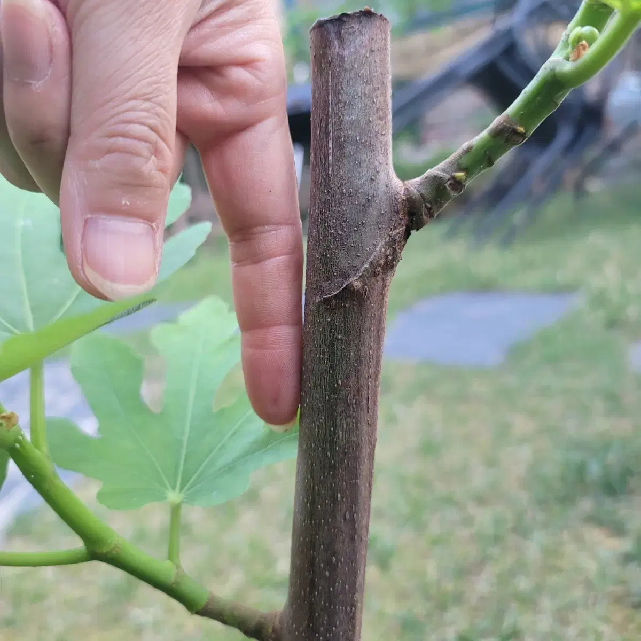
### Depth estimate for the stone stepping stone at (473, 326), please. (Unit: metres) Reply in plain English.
Depth: 1.83 m.

